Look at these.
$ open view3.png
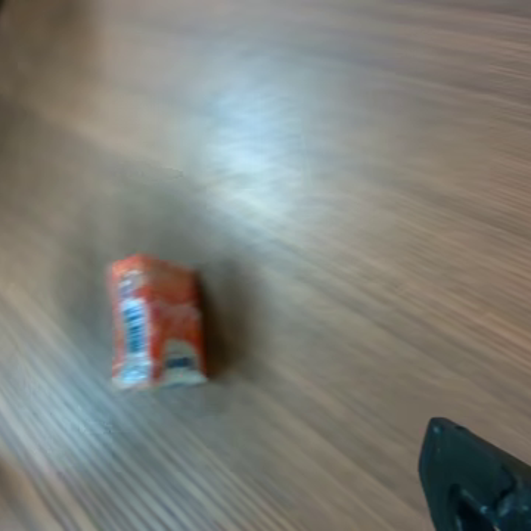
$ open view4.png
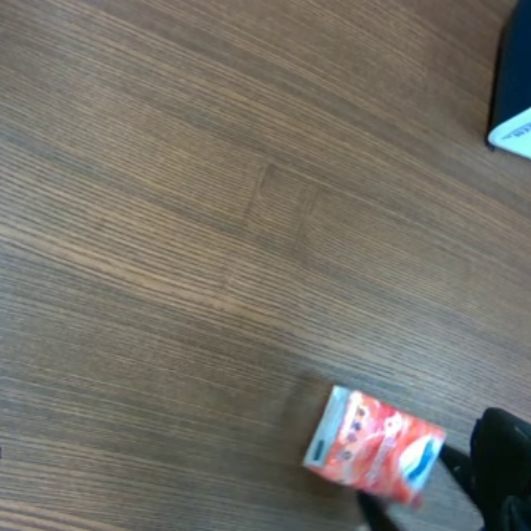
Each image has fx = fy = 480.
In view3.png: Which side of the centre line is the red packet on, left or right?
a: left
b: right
a: left

